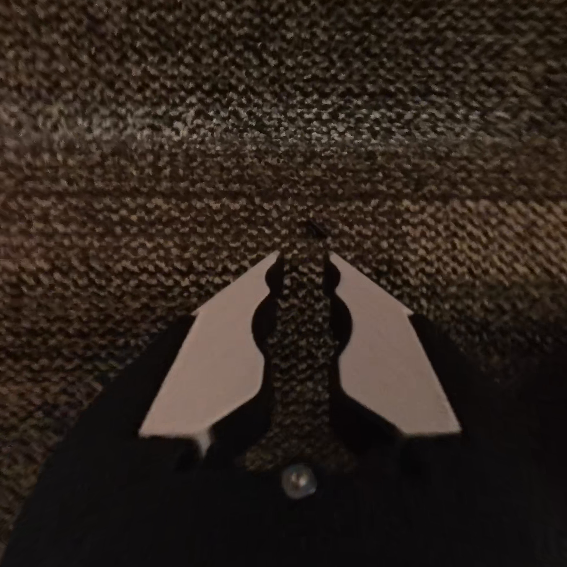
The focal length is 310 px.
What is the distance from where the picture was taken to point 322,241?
0.622 feet

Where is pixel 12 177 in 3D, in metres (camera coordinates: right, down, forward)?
(-0.154, -0.061, 0.194)

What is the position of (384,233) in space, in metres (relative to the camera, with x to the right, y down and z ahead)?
(0.064, -0.030, 0.186)

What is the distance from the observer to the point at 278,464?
0.20m

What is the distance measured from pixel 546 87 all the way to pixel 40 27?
29.8 centimetres

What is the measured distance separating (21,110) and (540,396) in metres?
0.36

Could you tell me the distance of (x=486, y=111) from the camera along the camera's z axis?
17.9cm

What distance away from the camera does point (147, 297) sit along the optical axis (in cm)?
19.4

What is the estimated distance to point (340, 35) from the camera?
0.18m

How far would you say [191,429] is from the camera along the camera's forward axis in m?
0.07

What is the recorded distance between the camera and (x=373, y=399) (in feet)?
0.22

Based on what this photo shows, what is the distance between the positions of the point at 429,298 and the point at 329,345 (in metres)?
0.07

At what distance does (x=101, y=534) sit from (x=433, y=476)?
2.16 inches

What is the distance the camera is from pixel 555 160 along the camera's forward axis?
179 millimetres

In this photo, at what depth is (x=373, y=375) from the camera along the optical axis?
0.242 feet

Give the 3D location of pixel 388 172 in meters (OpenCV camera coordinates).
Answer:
(0.066, -0.067, 0.184)
